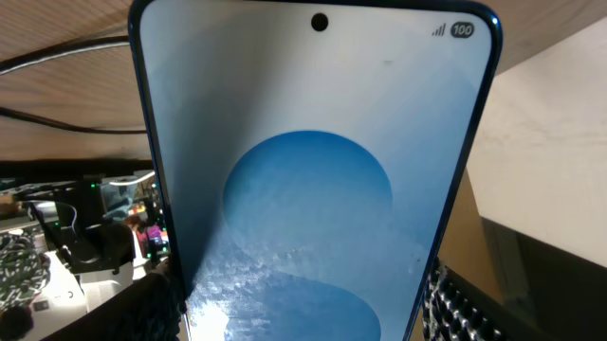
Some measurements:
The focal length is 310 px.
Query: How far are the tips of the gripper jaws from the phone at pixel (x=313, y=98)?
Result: That's about 0.057 m.
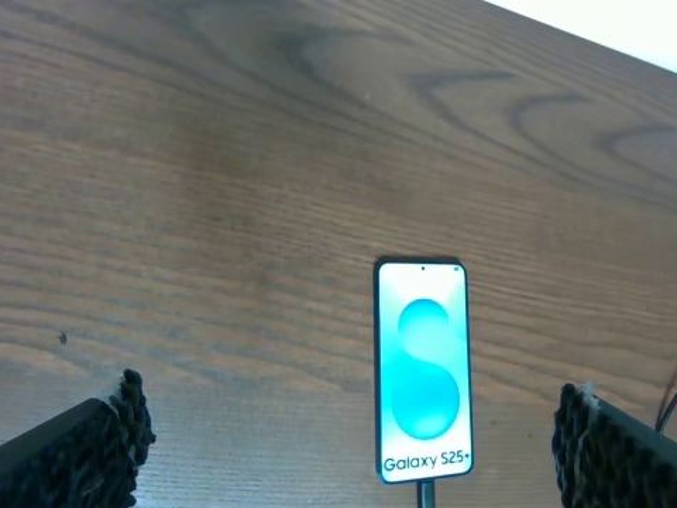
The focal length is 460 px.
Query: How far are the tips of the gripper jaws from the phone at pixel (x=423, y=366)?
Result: That's about 0.250 m.
